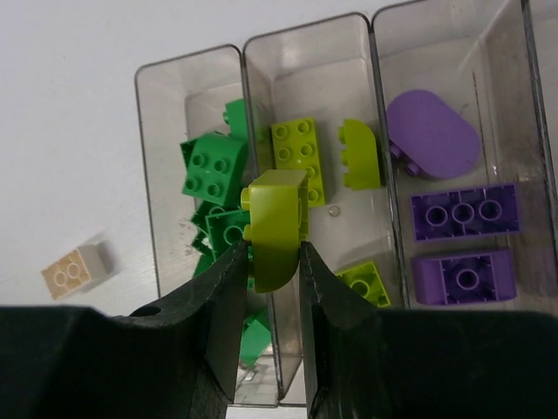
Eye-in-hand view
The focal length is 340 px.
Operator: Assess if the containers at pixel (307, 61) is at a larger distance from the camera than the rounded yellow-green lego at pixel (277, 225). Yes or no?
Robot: Yes.
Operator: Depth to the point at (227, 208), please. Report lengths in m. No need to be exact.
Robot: 0.23 m.
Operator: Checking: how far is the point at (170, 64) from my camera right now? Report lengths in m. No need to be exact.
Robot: 0.23 m.
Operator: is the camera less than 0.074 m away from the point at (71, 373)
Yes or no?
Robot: Yes.
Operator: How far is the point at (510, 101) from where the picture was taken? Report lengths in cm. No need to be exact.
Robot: 22 cm.
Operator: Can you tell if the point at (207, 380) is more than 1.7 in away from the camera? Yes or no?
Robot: Yes.
